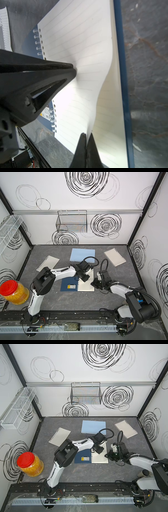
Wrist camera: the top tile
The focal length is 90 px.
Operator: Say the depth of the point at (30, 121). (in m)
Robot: 0.105 m
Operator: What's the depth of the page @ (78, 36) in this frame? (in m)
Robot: 0.111 m
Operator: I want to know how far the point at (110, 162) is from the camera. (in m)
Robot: 0.113 m
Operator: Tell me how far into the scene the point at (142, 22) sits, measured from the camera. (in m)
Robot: 0.069 m
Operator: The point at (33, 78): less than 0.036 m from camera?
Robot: no
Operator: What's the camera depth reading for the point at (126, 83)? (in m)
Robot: 0.086 m
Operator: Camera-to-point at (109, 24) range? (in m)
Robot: 0.085 m
